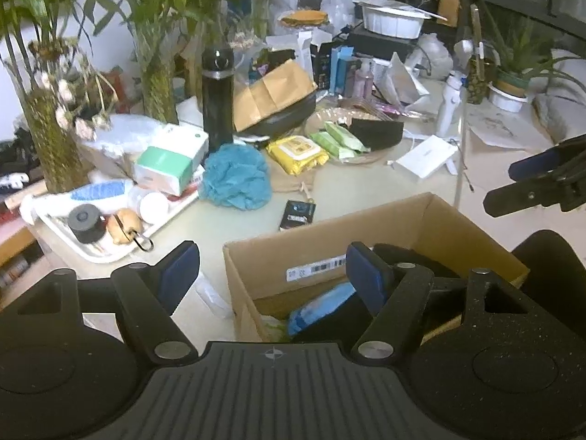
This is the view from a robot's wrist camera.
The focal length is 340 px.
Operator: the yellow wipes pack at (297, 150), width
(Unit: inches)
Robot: 3.6 inches
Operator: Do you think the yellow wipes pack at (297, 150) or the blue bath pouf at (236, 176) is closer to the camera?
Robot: the blue bath pouf
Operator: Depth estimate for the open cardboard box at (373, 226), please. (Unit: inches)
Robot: 14.5 inches
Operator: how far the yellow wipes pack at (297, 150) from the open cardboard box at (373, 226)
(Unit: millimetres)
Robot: 349 millimetres
